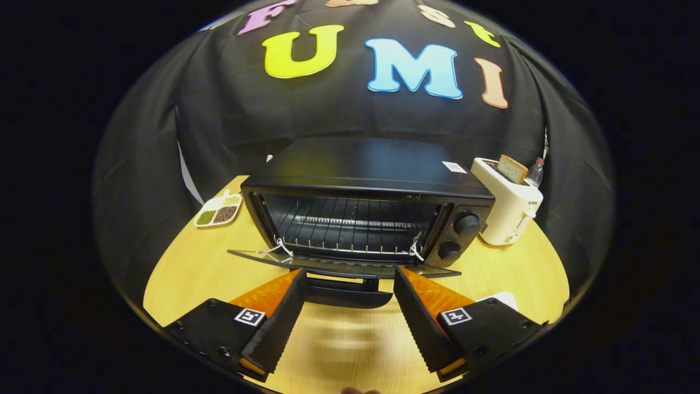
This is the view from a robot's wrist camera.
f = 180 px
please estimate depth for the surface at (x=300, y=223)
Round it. 0.35 metres
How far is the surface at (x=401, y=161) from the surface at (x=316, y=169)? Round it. 0.13 metres
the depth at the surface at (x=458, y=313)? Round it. 0.06 metres
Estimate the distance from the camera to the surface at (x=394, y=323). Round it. 0.21 metres
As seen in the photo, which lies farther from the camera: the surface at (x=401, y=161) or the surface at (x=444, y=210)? the surface at (x=401, y=161)
